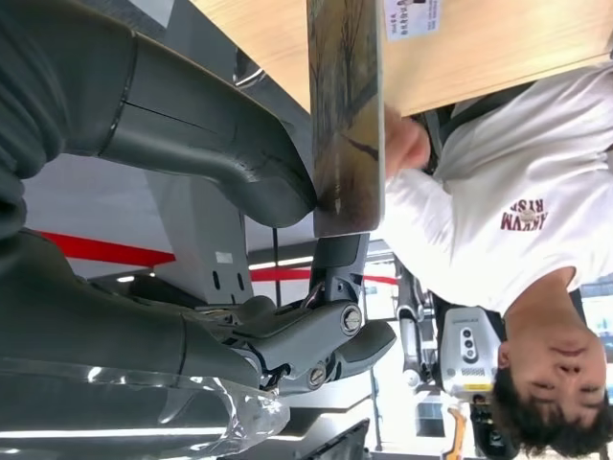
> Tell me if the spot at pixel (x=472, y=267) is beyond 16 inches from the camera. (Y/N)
Y
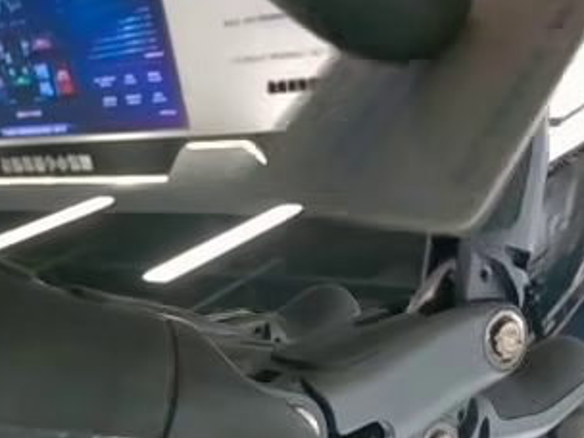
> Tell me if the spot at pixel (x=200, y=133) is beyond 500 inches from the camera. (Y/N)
N
